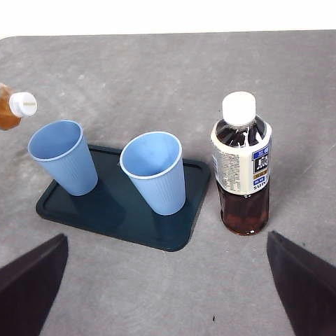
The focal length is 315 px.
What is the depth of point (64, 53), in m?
0.860
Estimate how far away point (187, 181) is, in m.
0.504
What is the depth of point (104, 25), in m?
0.856
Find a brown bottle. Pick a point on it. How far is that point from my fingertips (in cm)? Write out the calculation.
Where the fingertips would meet: pixel (170, 242), depth ≈ 12.3 cm
Brown bottle: pixel (241, 164), depth ≈ 31.7 cm
Forward = object depth - fingertip depth = 31.7 - 12.3 = 19.4 cm
Right of the fingertips ≈ 7.3 cm
Down from the fingertips ≈ -3.3 cm
Total distance = √(forward² + right² + down²) = √(19.4² + 7.3² + (-3.3)²) = 21.0 cm
